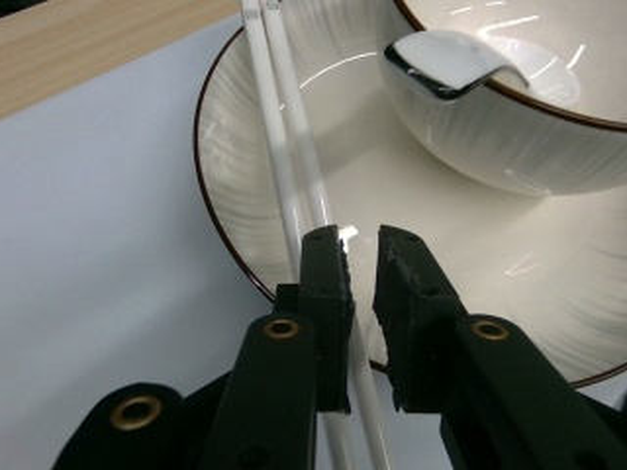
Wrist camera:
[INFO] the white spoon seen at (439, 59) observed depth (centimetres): 8.0
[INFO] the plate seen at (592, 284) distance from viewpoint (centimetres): 14.5
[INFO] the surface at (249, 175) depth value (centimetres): 15.6
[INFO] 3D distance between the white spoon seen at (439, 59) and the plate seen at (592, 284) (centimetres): 11.0
